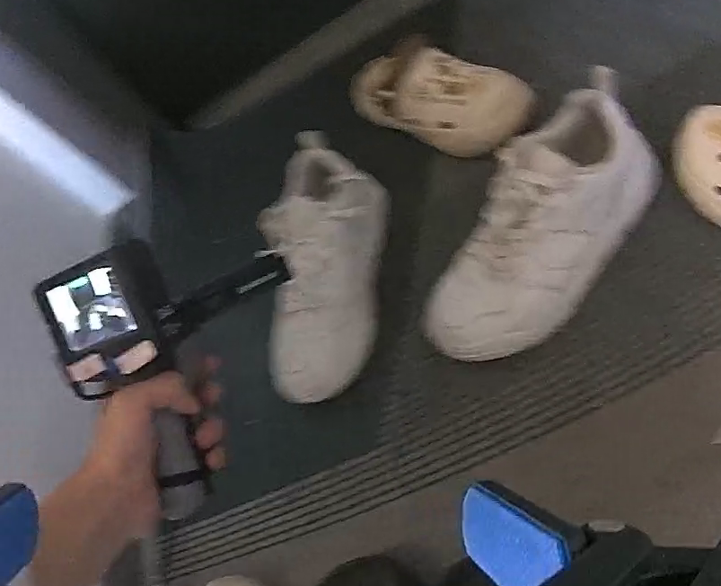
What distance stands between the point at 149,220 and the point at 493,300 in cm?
60.1

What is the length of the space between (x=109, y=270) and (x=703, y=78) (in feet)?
2.065

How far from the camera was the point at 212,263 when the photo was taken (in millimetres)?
907

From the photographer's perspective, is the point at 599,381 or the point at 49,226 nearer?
the point at 599,381

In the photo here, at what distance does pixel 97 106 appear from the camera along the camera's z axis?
910 millimetres

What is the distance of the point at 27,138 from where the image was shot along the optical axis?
2.907ft

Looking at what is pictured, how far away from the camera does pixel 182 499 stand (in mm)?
413

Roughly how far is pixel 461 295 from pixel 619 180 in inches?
6.98

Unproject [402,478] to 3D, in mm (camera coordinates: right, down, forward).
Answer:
(41, 167, 593)

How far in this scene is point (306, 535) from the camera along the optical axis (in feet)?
1.997

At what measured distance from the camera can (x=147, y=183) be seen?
997 millimetres

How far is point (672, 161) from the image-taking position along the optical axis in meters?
0.607

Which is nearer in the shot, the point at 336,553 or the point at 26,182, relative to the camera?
the point at 336,553

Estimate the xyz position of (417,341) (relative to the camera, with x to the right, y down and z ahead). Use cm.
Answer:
(5.8, 4.7, 66.6)

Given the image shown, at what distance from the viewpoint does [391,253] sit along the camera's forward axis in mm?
743

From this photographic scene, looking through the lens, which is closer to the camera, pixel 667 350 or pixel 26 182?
pixel 667 350

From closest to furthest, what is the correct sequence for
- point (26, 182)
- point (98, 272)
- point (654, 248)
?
point (98, 272), point (654, 248), point (26, 182)

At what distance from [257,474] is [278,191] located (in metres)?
0.404

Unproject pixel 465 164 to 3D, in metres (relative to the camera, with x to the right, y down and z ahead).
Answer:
(0.123, -0.148, 0.755)

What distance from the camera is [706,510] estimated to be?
438 mm

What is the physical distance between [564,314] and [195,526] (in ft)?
1.460

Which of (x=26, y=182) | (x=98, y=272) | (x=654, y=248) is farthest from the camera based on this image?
(x=26, y=182)

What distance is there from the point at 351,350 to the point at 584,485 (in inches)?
10.60
